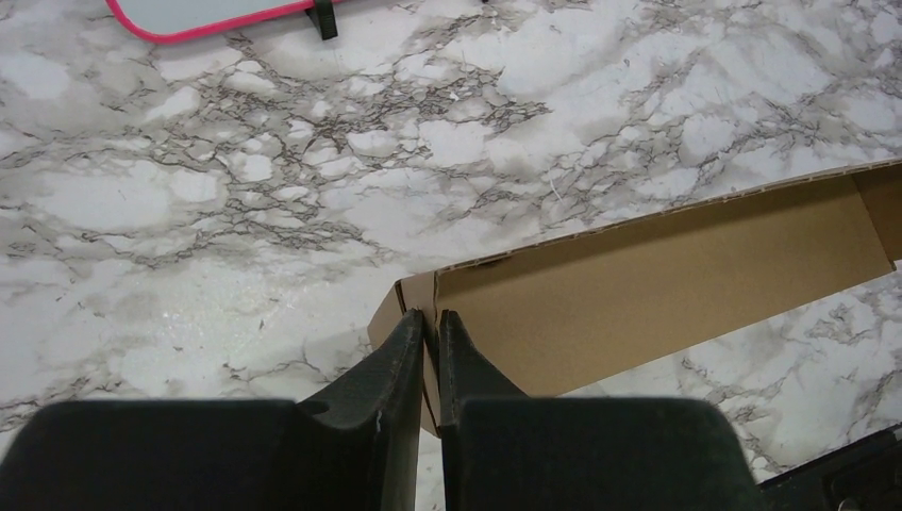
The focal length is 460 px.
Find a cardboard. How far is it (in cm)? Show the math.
Pixel: (584, 303)
Edges: (628, 220), (663, 355)
Apparent size = √((663 − 628)² + (355 − 220)²) = 139 px
Physical size ≈ 6.2 cm
Depth = focal length × physical size ÷ apparent size = 460 × 6.2 ÷ 139 = 20.5 cm
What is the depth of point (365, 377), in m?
0.090
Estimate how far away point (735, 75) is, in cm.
48.4
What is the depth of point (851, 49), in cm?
53.7
